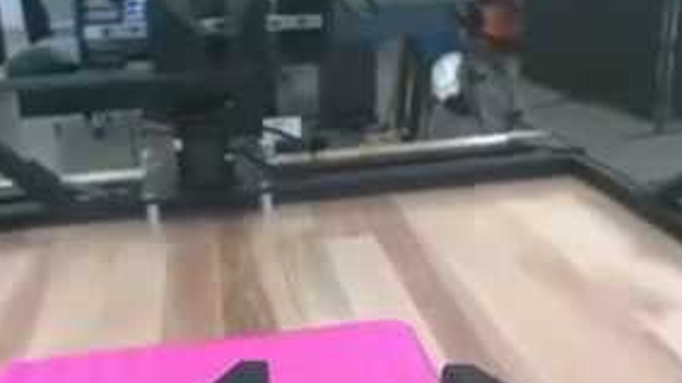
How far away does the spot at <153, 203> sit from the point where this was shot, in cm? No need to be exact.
About 73 cm from the camera.
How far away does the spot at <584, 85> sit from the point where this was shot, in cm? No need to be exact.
About 494 cm from the camera.
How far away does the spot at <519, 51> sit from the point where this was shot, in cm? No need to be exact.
About 546 cm from the camera.
